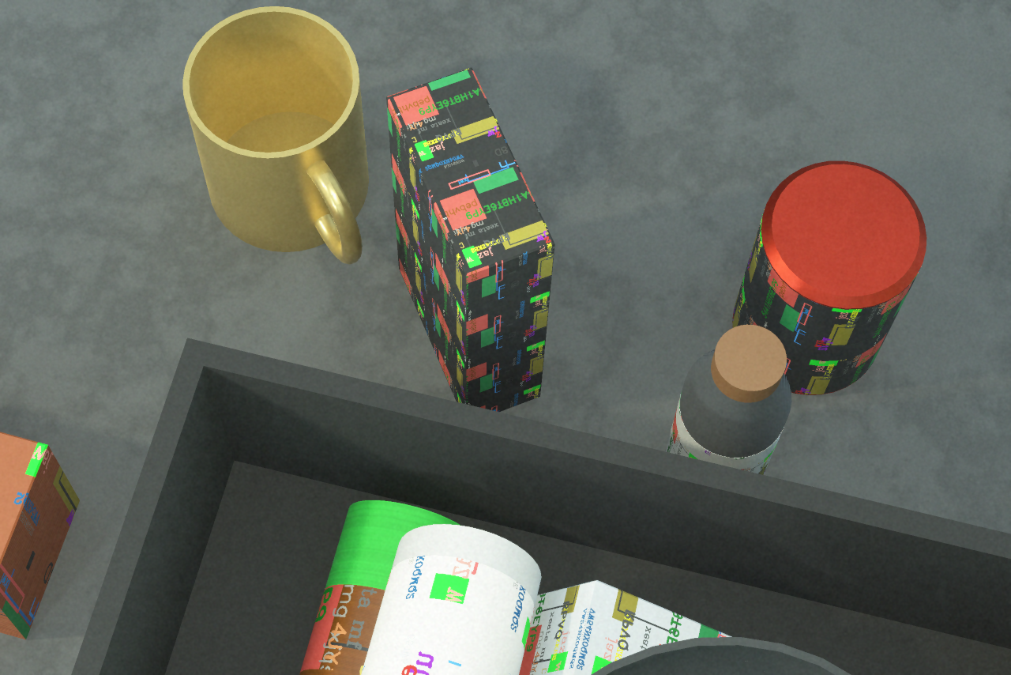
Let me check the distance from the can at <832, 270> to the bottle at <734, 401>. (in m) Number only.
0.083
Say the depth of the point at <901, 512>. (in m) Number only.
0.789
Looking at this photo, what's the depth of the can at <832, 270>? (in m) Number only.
0.843
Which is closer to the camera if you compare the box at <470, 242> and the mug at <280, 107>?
box
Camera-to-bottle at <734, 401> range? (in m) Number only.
0.805
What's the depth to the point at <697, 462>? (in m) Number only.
0.796
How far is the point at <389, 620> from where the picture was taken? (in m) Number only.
0.775
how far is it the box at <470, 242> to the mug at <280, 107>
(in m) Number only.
0.244
